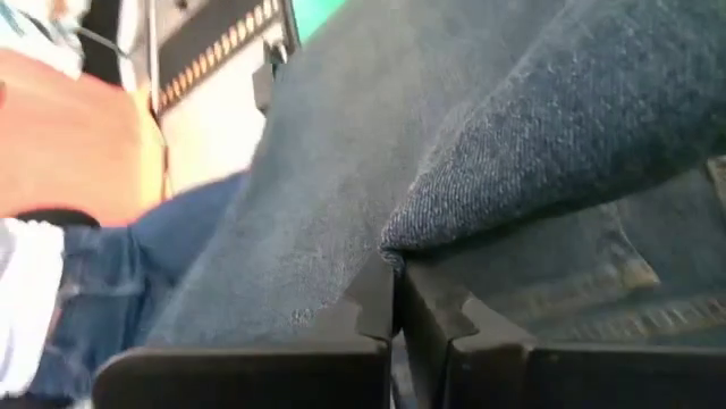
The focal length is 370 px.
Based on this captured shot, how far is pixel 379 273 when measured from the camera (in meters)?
0.082

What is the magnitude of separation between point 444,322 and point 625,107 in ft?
0.229

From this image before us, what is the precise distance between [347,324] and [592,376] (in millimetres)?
36

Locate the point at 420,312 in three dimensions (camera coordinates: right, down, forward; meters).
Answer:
(0.011, 0.021, 0.074)

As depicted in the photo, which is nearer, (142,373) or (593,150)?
(142,373)

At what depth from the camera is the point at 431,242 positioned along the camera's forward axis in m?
0.094

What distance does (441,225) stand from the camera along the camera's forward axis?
0.304 feet

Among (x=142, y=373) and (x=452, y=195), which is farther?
(x=452, y=195)

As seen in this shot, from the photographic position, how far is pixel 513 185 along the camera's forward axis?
91 millimetres

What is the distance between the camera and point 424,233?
9.3 centimetres

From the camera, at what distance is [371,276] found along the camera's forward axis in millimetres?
80

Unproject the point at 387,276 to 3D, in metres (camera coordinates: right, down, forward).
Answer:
(0.005, 0.015, 0.081)

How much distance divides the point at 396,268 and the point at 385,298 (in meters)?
0.017

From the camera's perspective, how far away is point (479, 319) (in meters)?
0.063

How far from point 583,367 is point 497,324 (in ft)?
0.090

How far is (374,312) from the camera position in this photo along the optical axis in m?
0.065

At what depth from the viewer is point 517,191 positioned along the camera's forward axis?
9.1 cm

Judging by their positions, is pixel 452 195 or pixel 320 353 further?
pixel 452 195

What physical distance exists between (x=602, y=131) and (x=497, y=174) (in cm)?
2.7

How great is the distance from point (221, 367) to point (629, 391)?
0.039m

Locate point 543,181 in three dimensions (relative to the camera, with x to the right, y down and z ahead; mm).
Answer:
(45, -6, 90)
